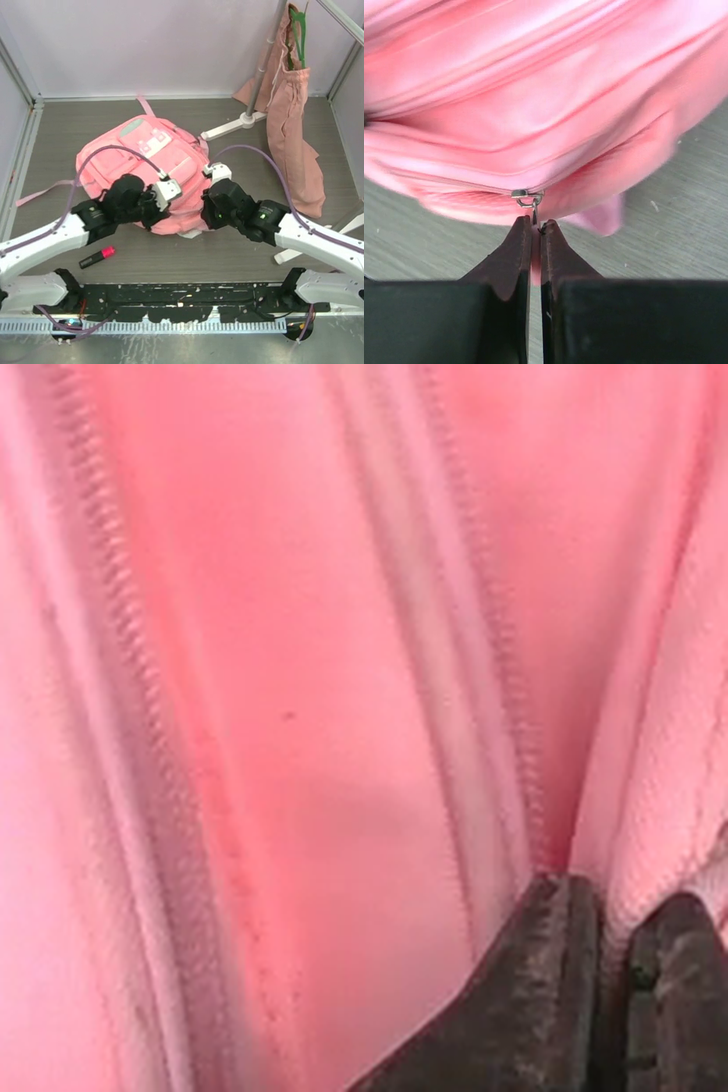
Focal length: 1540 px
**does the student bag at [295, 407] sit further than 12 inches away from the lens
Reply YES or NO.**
NO

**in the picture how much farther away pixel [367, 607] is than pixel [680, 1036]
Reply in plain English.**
Depth-wise, pixel [367, 607] exceeds pixel [680, 1036] by 3.2 inches.

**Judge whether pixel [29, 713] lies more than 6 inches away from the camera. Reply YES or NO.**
YES

